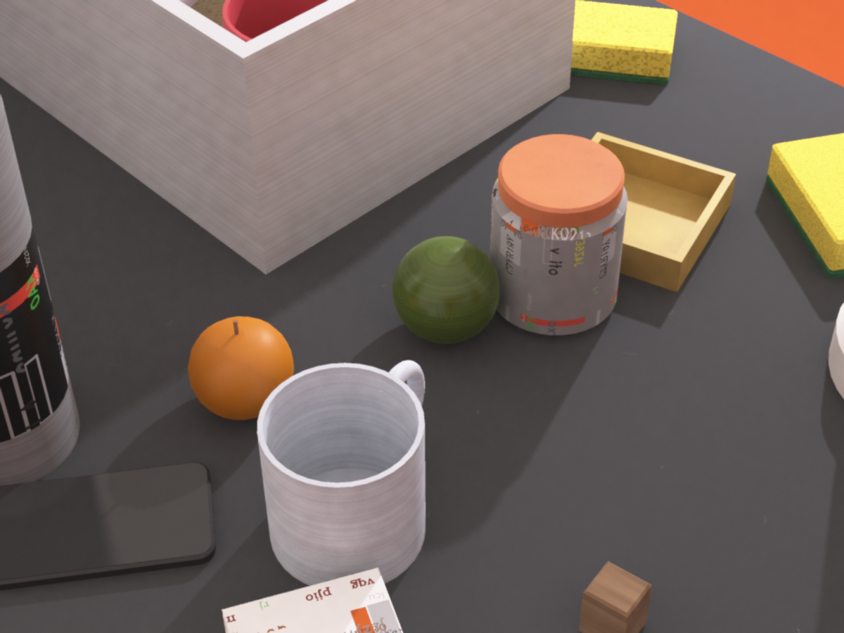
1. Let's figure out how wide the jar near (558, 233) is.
Roughly 80 millimetres.
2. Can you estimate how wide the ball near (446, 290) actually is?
Around 65 millimetres, I'd say.
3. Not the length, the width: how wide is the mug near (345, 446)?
Close to 84 millimetres.
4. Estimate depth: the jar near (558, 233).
Roughly 896 millimetres from the viewpoint.
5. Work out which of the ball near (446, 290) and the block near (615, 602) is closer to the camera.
The block sits closer.
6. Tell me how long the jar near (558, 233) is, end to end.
Somewhere around 124 millimetres.
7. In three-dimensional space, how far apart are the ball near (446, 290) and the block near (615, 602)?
Looks like 229 millimetres.
